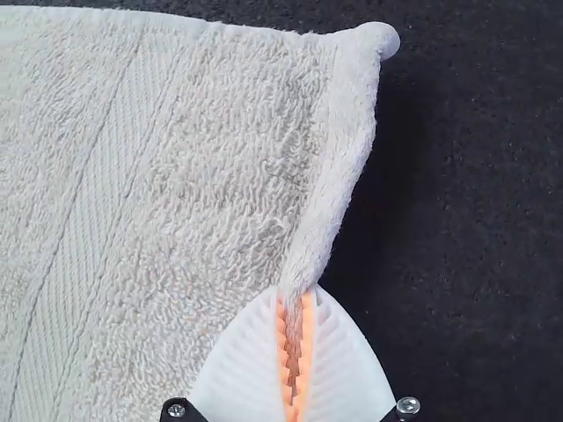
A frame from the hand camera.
The camera is separated from the towel at pixel (211, 158) by 127 millimetres.
In the real scene, the surface at (3, 256) and the towel at pixel (211, 158) are separated by 74 millimetres, point to point.
The vector from the surface at (515, 74) to the surface at (415, 245) has a length of 65 millimetres.
